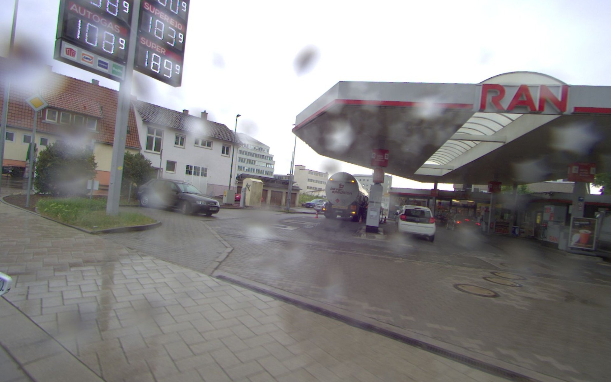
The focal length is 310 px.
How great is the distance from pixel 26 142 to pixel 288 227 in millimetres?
25887

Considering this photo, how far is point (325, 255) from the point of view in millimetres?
8033

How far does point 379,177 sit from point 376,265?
8.55 metres

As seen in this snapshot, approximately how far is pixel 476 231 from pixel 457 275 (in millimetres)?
18187

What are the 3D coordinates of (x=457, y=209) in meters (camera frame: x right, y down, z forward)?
(16.44, 1.04, 34.21)

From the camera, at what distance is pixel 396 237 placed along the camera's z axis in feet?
46.7

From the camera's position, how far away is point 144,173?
16902mm

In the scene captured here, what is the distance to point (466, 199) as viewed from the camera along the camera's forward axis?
3352 cm

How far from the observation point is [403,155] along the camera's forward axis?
20315 mm

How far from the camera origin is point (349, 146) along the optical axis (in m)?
19.2

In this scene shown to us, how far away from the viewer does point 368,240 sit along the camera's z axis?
40.4ft

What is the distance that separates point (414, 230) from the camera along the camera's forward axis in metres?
13.8

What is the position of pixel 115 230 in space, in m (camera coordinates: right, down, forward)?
(-4.40, 0.69, 7.24)

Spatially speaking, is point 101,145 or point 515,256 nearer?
point 515,256

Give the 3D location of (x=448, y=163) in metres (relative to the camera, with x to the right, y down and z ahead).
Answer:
(12.09, -2.94, 26.73)

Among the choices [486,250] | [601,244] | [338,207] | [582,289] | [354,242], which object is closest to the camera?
[582,289]

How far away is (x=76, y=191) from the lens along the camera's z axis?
13.5 meters

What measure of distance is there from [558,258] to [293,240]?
1081 cm

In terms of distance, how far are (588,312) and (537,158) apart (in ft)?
46.1

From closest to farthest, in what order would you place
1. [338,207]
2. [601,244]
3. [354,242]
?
[354,242] < [601,244] < [338,207]

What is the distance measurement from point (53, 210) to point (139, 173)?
883 centimetres

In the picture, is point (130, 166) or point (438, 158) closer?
point (130, 166)

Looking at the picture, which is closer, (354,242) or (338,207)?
(354,242)
